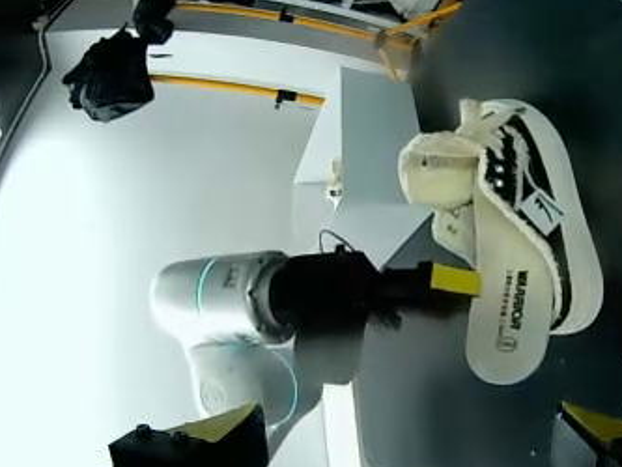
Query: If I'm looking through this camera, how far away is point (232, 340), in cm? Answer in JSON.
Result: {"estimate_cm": 40.7}
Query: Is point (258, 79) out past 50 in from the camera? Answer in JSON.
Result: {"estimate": true}
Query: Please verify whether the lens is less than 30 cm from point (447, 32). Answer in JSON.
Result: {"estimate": false}
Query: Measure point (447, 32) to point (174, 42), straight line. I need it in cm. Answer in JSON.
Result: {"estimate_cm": 207.4}
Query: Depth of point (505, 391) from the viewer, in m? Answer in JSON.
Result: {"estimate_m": 0.351}
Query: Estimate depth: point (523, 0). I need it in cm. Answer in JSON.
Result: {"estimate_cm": 38.5}
